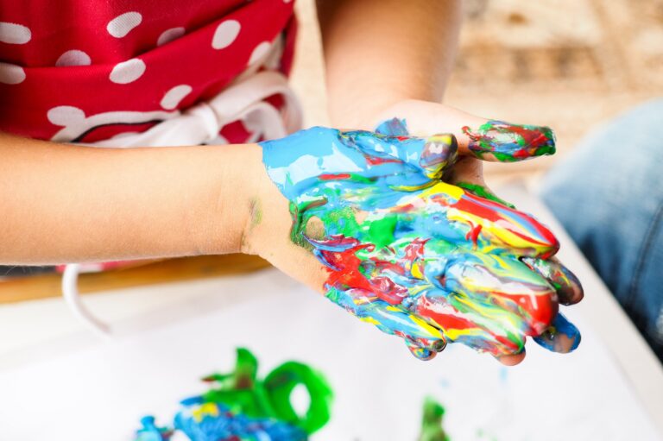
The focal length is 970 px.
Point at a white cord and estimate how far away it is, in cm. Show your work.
Pixel: (78, 303)
Endpoints: (65, 267), (106, 337)
Apparent size = √((106 − 65)² + (337 − 267)²) = 81 px
Actual size ≈ 3.6 cm
Distance from the camera = focal length × actual size / apparent size = 970 × 3.6 / 81 = 43.1 cm
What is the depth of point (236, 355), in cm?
43.0
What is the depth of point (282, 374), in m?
0.42
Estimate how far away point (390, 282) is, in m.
0.34
